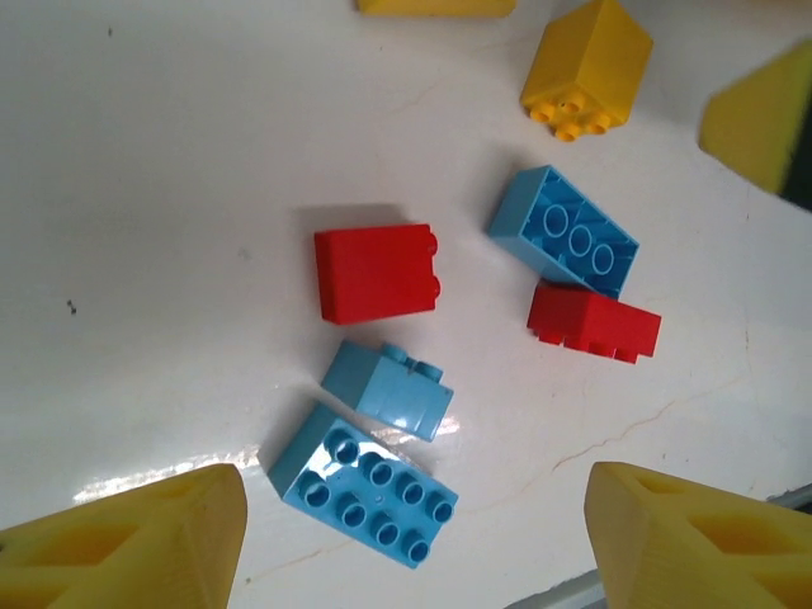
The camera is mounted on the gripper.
If this photo were rotated 90 degrees clockwise, would the yellow brick seen at (586, 70) end up nearer the bottom or top? -> bottom
In a right-to-left scan of the image, is the yellow brick seen at (586, 70) met before or after the midpoint? -> before
Counting pixel rows from the top of the image, which of the upturned blue brick seen at (565, 234) or the eight-stud blue brick seen at (362, 496) has the higher row index? -> the eight-stud blue brick
Imagine looking back at the camera from the far side of the scene. Would the upturned blue brick seen at (565, 234) be on your right or left compared to the red brick seen at (377, 272)? -> left
Reading this photo left to right like a line of text, which comes first, the red brick seen at (377, 272) or the upturned blue brick seen at (565, 234)? -> the red brick
